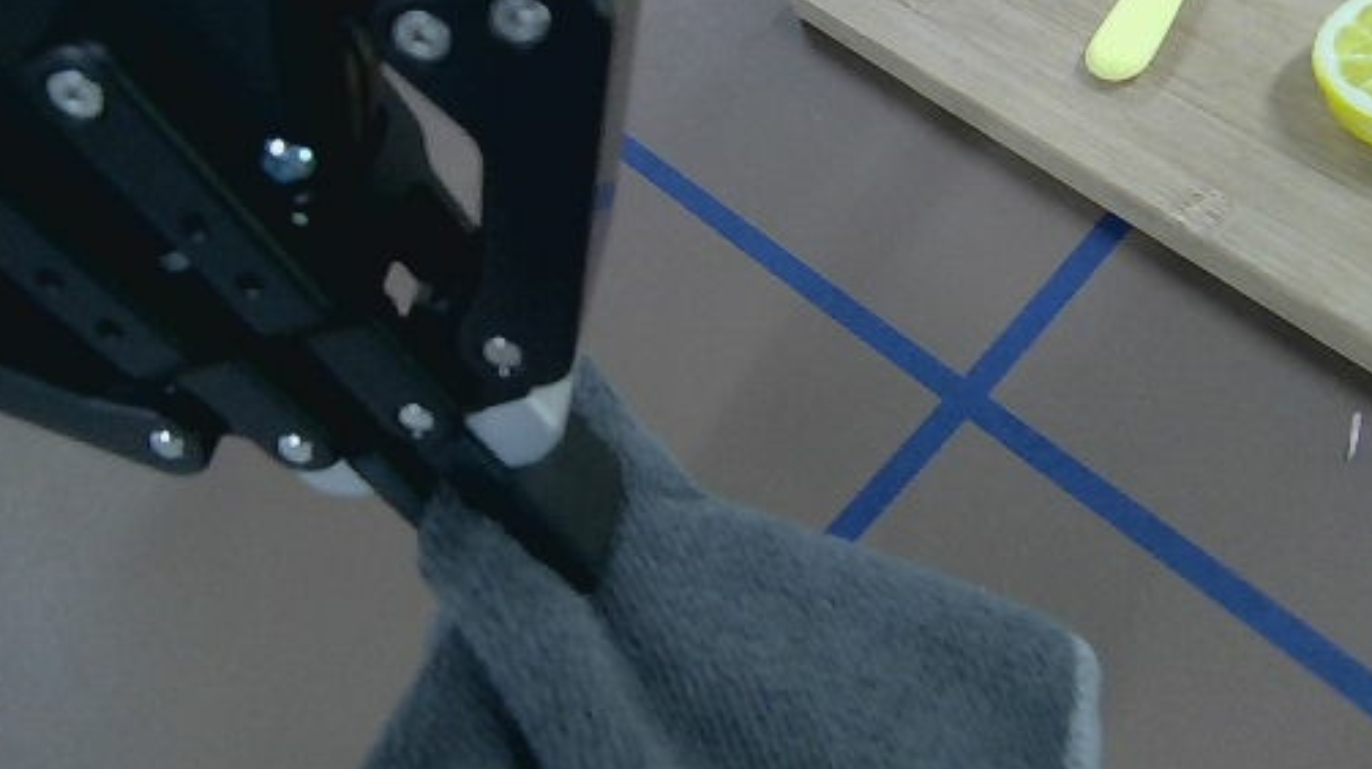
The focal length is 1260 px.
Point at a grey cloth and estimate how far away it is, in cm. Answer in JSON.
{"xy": [776, 704], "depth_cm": 17.0}
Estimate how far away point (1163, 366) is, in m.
0.394
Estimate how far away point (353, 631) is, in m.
0.437
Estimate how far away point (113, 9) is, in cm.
12.8
